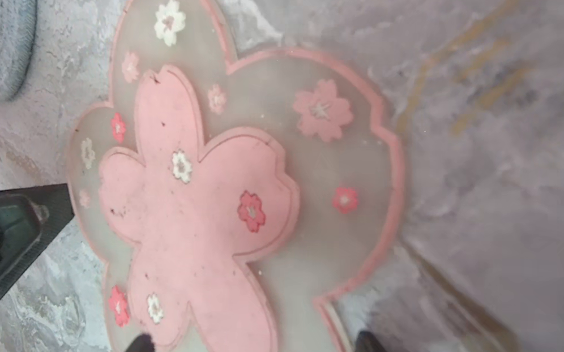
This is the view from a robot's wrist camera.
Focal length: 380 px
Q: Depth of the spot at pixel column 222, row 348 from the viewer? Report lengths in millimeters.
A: 132 millimeters.
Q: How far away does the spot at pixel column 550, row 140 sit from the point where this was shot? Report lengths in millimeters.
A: 72 millimeters.
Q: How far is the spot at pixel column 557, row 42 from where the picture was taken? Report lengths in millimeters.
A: 69 millimeters.
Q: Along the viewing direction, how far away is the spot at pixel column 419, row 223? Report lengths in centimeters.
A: 8.8 centimeters.
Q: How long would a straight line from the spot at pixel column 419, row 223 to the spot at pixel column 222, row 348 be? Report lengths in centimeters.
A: 8.0 centimeters.
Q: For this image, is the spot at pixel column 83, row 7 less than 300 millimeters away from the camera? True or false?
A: True.
